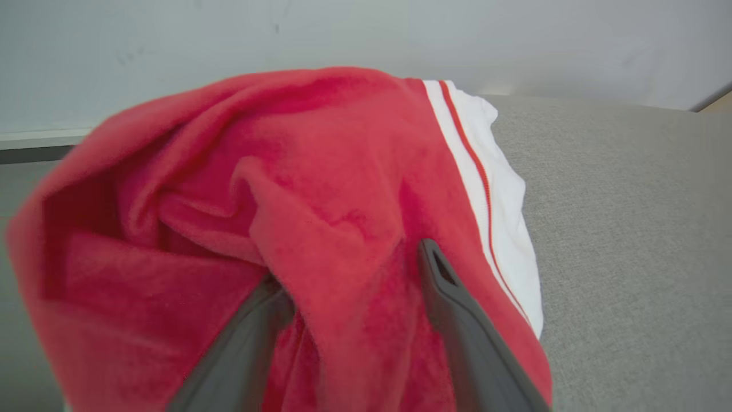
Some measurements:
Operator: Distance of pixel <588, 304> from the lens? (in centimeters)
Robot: Estimated at 15 centimeters.
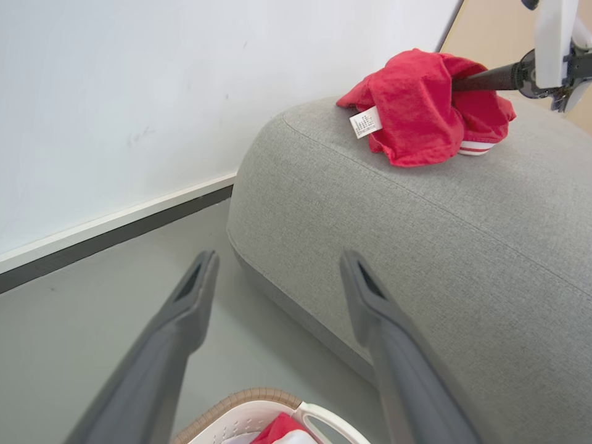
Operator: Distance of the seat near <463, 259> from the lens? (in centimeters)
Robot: Estimated at 30 centimeters.
